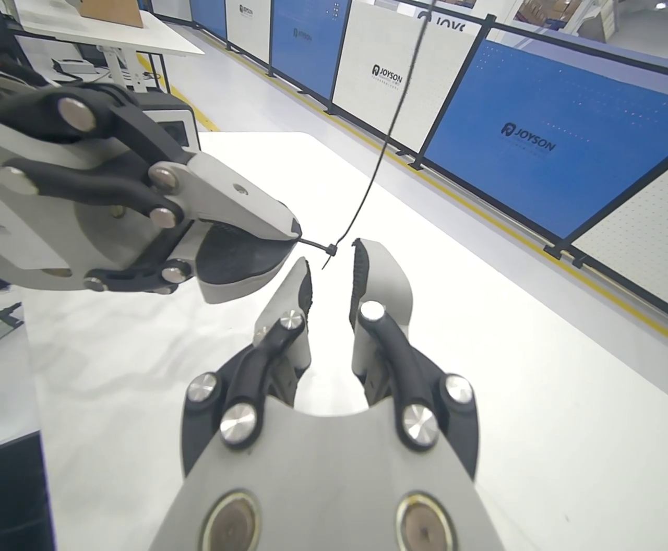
The spot at pixel (278, 16) and the white counter @ (469, 339) sit about 4.05m from each other.
As far as I can tell, the white counter @ (469, 339) is 0.31m from the camera.
When the spot at pixel (298, 48) and the spot at pixel (526, 54) are compared by distance to the camera, the closer is the spot at pixel (526, 54).
Between the spot at pixel (526, 54) and the spot at pixel (298, 48), the distance is 2.48m.
For the spot at pixel (361, 26) versus the spot at pixel (104, 509), closer to the camera is the spot at pixel (104, 509).
The range from the camera to the spot at pixel (120, 358) is 0.21m.
Measured point to point, the spot at pixel (361, 26) and the spot at pixel (104, 509) are 3.20m apart.
A straight line from the spot at pixel (120, 358) to the spot at pixel (406, 143) would be 2.69m long.
